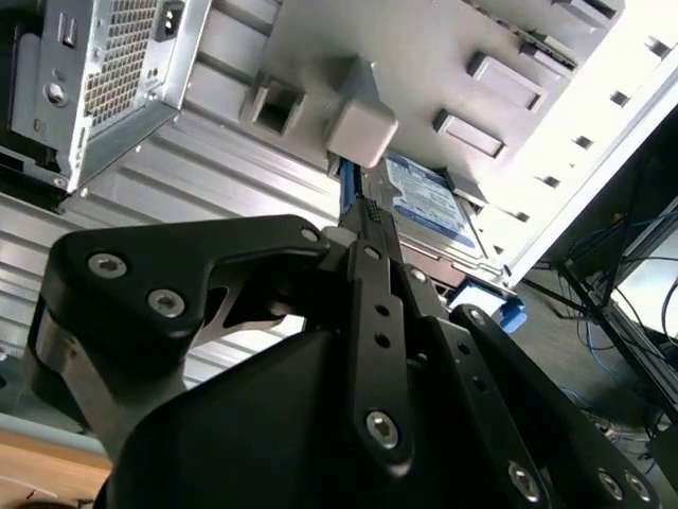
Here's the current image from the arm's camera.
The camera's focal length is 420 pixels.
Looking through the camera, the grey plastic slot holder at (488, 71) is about 30.4cm away.
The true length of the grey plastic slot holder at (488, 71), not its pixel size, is 6.2cm.
